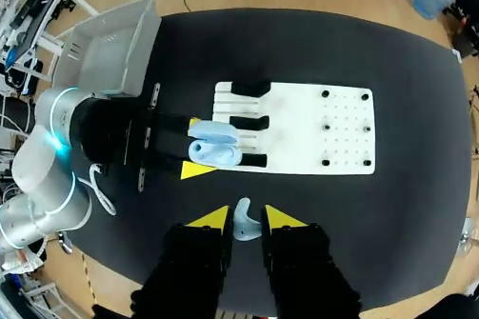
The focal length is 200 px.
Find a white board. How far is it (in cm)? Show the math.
Pixel: (313, 129)
Endpoints: (292, 173), (295, 84)
Size in pixels = √((295 - 292)² + (173 - 84)²) = 89 px
Actual size ≈ 15.7 cm
Depth = focal length · actual size / size in pixels = 200 · 15.7 / 89 = 35.3 cm
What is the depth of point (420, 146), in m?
0.314
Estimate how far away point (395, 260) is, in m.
0.288
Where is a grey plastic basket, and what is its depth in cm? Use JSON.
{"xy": [104, 60], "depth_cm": 42.2}
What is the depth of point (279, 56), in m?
0.366
